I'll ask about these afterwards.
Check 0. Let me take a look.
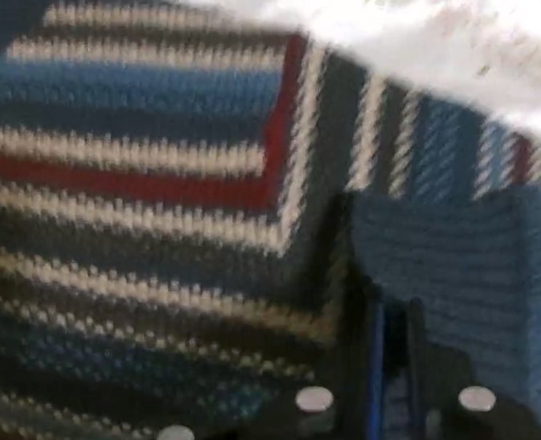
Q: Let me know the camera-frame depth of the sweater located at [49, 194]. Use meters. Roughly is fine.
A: 0.14
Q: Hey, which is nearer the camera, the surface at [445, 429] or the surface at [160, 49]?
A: surface at [445, 429]
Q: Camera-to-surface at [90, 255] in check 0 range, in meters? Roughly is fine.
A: 0.14
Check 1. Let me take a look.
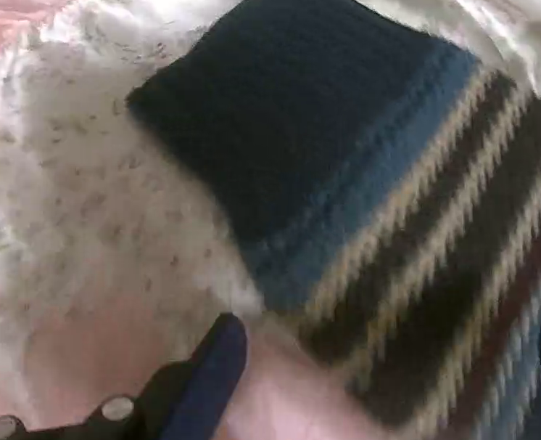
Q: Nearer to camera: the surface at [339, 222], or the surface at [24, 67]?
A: surface at [339, 222]
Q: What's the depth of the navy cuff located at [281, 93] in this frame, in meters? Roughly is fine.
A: 0.16
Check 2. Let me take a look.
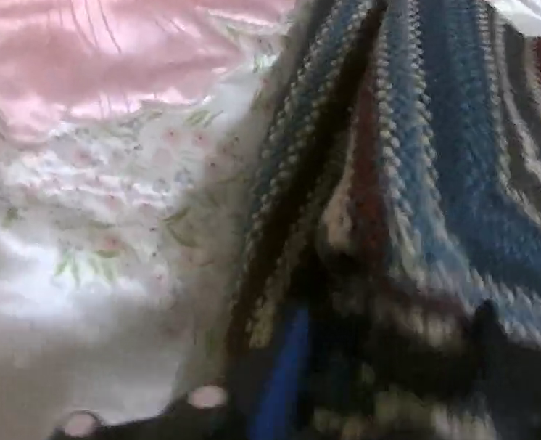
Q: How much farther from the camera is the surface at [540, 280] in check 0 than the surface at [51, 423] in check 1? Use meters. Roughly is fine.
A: 0.03
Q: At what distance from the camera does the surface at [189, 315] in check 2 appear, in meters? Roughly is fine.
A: 0.16
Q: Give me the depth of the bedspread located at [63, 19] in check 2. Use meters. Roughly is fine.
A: 0.17
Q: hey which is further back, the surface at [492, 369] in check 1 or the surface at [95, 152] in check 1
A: surface at [95, 152] in check 1
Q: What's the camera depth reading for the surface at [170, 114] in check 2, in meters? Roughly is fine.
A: 0.18
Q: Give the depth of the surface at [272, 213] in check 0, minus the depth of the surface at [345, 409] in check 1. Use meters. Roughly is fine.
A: 0.02
